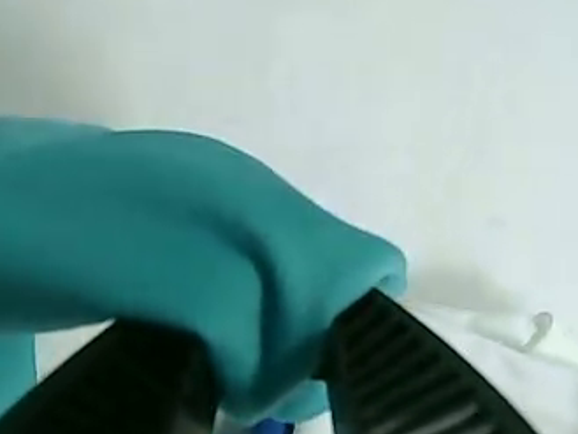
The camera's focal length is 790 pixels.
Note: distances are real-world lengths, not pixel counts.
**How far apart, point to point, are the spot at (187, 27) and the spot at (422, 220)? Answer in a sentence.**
In the real scene, the spot at (187, 27) and the spot at (422, 220) are separated by 11.8 cm, point to point.

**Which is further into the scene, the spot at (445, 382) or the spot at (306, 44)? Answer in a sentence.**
Of the pair the spot at (445, 382) and the spot at (306, 44), the one farther out is the spot at (306, 44).

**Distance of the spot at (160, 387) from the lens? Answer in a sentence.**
The range from the camera to the spot at (160, 387) is 10.7 cm.

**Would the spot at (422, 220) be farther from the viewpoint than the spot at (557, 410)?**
Yes

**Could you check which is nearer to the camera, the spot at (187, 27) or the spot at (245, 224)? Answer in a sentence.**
Of the spot at (187, 27) and the spot at (245, 224), nearest the camera position is the spot at (245, 224).

